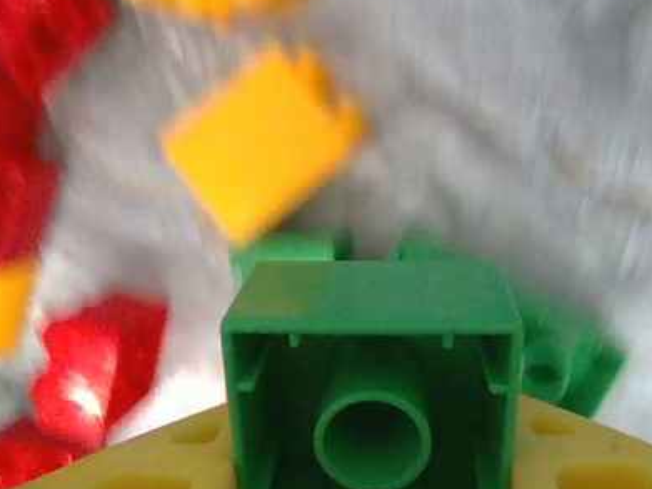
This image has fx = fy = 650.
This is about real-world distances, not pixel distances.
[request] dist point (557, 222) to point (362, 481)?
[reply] roughly 12.4 centimetres
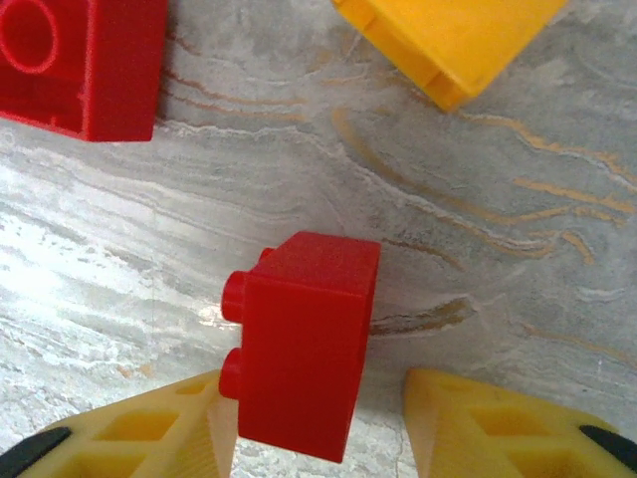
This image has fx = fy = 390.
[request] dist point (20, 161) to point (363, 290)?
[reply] roughly 10.1 centimetres
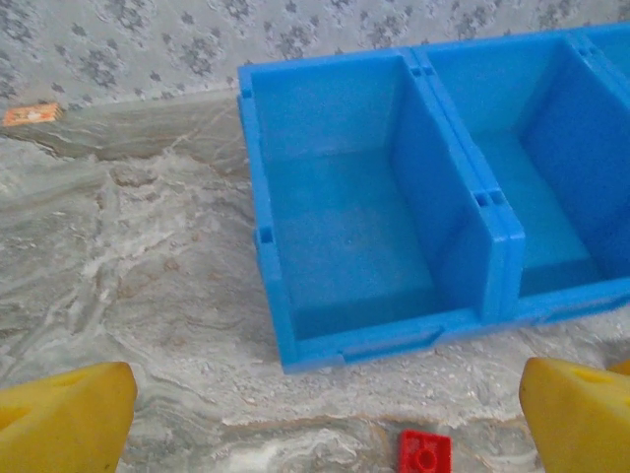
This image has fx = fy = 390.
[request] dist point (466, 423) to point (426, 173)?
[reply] roughly 19.5 centimetres
